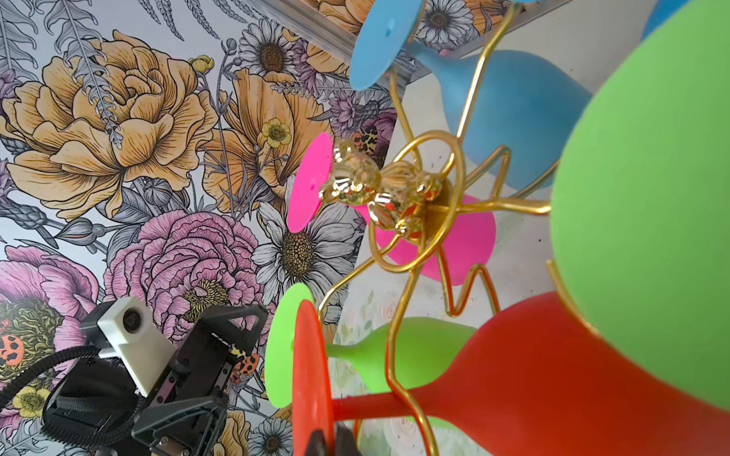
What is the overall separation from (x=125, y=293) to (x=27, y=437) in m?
0.300

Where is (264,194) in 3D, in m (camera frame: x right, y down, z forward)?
(-0.226, -0.066, 0.732)

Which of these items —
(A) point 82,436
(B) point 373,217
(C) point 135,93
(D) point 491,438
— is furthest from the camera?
(C) point 135,93

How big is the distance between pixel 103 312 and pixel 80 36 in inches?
21.42

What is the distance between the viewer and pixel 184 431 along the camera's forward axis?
0.256 m

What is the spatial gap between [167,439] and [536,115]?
35.7 cm

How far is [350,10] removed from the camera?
0.707 m

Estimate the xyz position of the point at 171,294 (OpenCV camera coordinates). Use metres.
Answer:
(-0.402, 0.129, 0.649)

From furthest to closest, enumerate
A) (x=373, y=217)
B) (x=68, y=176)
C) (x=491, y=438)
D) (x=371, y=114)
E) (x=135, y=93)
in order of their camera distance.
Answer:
1. (x=371, y=114)
2. (x=135, y=93)
3. (x=68, y=176)
4. (x=373, y=217)
5. (x=491, y=438)

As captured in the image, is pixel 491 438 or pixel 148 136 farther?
pixel 148 136

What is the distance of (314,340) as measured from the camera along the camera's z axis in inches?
4.02

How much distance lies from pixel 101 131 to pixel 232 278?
1.157 ft

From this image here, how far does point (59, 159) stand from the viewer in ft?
1.802

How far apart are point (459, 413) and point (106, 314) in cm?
29.2

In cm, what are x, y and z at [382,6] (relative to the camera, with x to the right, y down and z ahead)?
(0.9, -13.3, 23.1)

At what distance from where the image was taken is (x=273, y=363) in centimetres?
22.7

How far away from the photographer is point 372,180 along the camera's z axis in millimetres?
155

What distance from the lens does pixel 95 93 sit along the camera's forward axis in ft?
1.876

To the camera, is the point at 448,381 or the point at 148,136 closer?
the point at 448,381

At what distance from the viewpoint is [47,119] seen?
21.21 inches

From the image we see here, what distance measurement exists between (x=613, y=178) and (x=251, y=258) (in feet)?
2.370

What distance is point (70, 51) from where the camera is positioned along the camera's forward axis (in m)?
0.552
